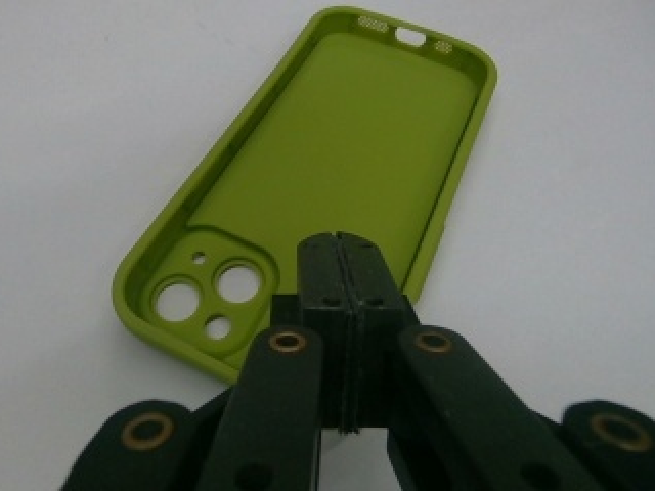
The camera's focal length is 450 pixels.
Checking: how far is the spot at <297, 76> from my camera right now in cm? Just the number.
17.3

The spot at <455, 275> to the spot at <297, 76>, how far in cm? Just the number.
9.6

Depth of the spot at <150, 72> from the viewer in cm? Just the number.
17.0

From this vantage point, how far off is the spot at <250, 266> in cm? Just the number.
13.3

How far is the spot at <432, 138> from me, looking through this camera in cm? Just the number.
16.5

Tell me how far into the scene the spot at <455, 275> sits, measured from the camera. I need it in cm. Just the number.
14.0

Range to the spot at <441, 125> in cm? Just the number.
16.9

